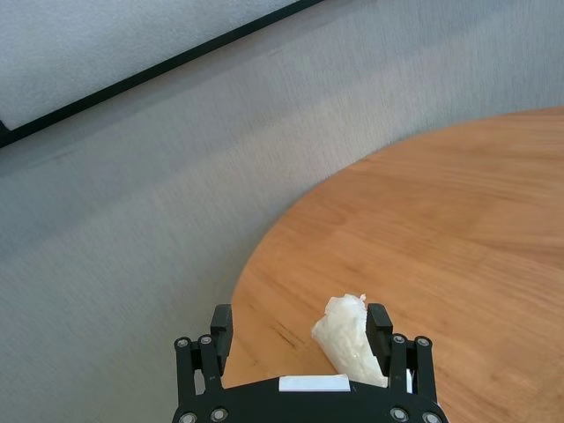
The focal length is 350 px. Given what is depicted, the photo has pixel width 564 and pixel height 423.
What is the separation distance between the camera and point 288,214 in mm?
514

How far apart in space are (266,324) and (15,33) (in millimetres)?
389

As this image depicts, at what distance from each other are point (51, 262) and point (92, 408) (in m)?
0.277

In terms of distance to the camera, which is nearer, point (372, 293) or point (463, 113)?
point (372, 293)

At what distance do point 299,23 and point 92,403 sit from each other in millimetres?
663

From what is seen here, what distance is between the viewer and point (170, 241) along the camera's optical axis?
20.01 inches

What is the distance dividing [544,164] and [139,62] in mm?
476

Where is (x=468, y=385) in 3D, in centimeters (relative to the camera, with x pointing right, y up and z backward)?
(13.0, -11.7, -23.5)

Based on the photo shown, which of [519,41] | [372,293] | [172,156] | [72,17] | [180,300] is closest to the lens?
[372,293]

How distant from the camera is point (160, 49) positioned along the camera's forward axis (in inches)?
15.54

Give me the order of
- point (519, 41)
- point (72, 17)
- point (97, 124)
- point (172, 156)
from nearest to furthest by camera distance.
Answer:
point (72, 17)
point (97, 124)
point (172, 156)
point (519, 41)

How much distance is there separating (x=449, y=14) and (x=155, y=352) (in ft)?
2.346

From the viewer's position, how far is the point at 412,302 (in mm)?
307

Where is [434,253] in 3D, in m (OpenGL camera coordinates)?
(0.157, -0.038, -0.345)

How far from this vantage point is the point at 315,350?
0.304m

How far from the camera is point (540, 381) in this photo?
0.727 ft

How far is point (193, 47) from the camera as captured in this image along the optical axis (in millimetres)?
406

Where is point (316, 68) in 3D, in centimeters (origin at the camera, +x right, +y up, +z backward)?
(5.5, 20.8, -48.9)

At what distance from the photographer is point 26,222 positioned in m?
0.430

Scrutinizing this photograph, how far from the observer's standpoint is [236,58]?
44.6 cm

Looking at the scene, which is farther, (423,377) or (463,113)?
(463,113)

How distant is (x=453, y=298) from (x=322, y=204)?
24.0cm

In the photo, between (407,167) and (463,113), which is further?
(463,113)
